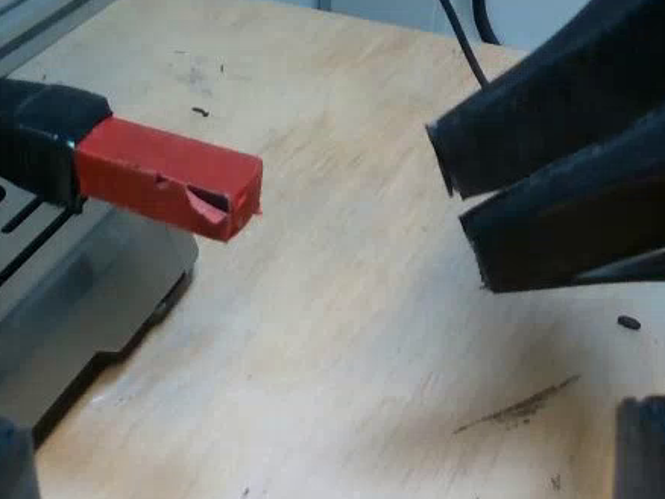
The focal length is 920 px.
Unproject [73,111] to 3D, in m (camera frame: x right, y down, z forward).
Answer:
(-0.068, -0.036, 0.240)

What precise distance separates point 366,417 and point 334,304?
6.9cm

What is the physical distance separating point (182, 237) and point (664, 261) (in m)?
0.24

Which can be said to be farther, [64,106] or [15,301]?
[15,301]

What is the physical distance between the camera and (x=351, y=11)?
1395mm

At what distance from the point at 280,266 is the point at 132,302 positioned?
0.09 m

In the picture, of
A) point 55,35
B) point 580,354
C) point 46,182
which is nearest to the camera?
point 46,182

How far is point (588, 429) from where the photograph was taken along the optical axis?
1.207 ft

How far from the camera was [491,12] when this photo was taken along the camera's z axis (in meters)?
1.40

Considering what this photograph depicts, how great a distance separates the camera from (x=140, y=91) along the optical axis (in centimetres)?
56.9

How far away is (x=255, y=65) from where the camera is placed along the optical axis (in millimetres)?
598

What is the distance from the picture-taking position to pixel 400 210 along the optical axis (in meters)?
0.48

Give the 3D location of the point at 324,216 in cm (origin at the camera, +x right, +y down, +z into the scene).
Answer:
(-0.4, -1.7, 47.4)

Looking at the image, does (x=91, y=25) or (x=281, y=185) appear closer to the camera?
(x=281, y=185)

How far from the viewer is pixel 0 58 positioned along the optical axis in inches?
22.42

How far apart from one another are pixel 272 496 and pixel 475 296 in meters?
0.14

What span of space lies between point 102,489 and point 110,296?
74mm

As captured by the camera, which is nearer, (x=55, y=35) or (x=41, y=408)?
(x=41, y=408)

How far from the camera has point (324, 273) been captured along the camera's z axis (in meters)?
0.44

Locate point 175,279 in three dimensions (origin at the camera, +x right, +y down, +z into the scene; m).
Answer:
(-0.069, 0.013, 0.402)

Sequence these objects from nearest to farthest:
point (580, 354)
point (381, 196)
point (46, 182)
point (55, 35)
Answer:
point (46, 182) < point (580, 354) < point (381, 196) < point (55, 35)

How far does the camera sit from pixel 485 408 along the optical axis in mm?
374
